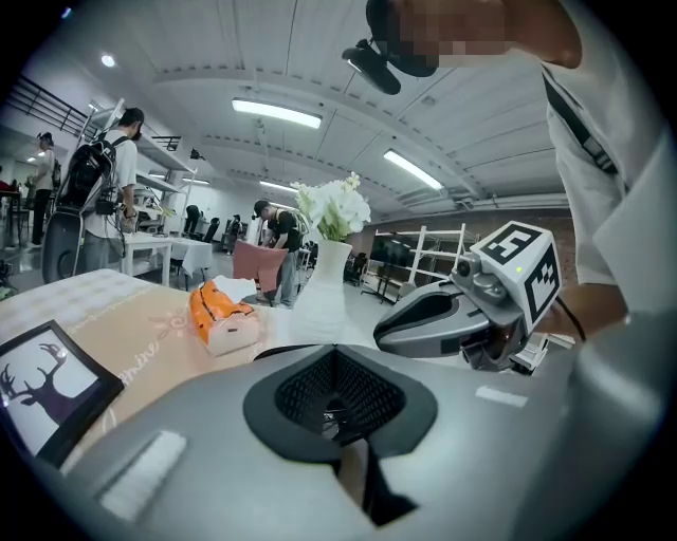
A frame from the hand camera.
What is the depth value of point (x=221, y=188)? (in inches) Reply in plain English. From the lens, point (x=221, y=188) is about 182.3 in away.
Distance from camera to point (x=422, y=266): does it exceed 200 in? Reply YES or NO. NO
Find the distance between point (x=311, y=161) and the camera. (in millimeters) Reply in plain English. The depth of point (x=311, y=161) is 3378 mm.
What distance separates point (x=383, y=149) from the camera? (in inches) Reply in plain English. From the viewpoint of this photo, point (x=383, y=149) is 97.6 in away.
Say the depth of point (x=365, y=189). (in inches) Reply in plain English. From the lens, point (x=365, y=189) is about 159.2 in away.
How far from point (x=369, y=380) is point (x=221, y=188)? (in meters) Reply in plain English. Point (x=369, y=380) lies at a distance from point (x=221, y=188) of about 6.758 m.
